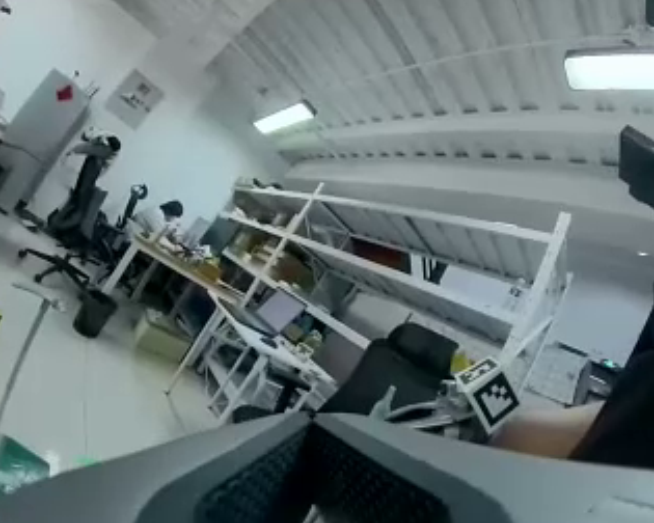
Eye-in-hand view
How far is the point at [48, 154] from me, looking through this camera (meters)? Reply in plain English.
From where the picture was taken, the point at [48, 154] is about 2.490 meters away.

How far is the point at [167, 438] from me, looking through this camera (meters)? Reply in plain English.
Looking through the camera, the point at [167, 438] is about 1.422 meters away.

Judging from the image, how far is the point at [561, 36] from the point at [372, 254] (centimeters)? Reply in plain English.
The segment joining the point at [561, 36] and the point at [372, 254] has a length of 316.9 centimeters.

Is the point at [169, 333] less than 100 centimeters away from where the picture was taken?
no

